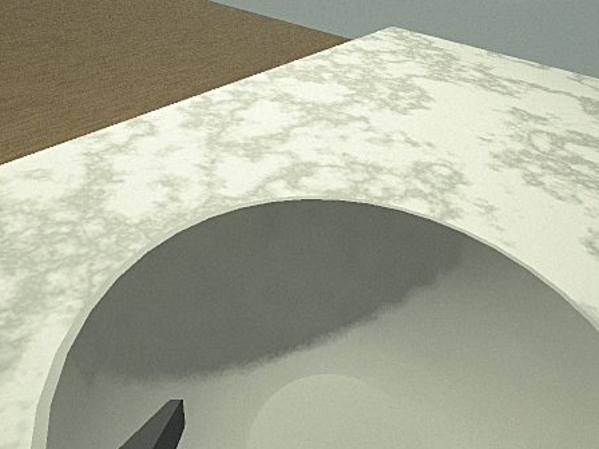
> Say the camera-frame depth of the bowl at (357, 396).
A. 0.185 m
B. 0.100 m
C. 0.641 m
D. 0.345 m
A.
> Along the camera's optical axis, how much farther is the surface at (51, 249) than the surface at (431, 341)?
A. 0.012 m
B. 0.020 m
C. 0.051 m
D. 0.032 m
C.
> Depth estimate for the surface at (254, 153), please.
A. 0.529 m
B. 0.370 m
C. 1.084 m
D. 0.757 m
B.
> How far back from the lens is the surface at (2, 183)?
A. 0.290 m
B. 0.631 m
A.
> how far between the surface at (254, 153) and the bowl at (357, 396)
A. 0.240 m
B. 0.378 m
A.
